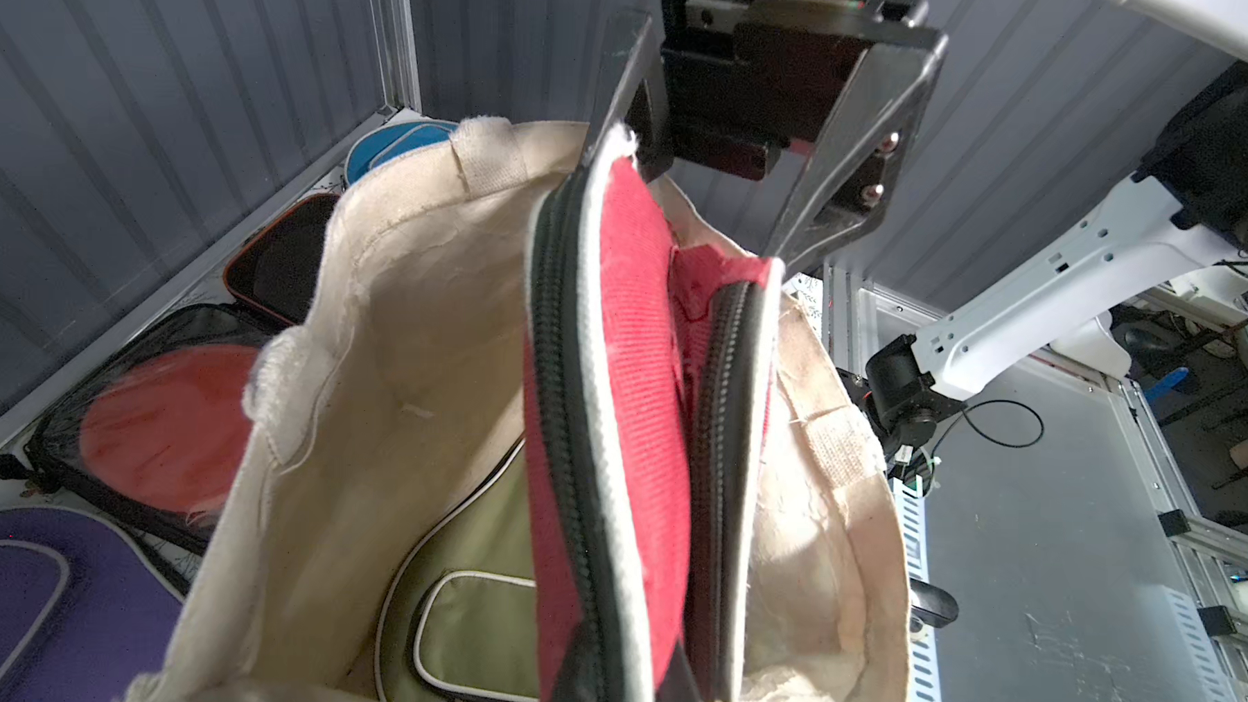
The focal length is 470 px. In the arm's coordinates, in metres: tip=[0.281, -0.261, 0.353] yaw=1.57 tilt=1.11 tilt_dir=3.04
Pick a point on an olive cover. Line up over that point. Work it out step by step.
Olive cover: at (479, 630)
Spot straight below the gripper: (619, 645)
Offset right in the image ≈ -0.046 m
Offset up in the image ≈ 0.048 m
Image right, in the arm's axes = (cos(yaw), sin(yaw)) = (cos(1.57), sin(1.57)) = (0.001, 1.000)
Image up, in the arm's axes = (-sin(yaw), cos(yaw)) = (-1.000, 0.001)
Move = offset right * image right + offset up * image up = -0.046 * (0.001, 1.000) + 0.048 * (-1.000, 0.001) = (-0.048, -0.046) m
Target = tip + move = (0.281, -0.261) + (-0.048, -0.046) = (0.233, -0.307) m
Distance to move = sqrt((-0.048)^2 + (-0.046)^2) = 0.066 m
Lined up already (within 0.02 m)? 0.066 >= 0.02, so no
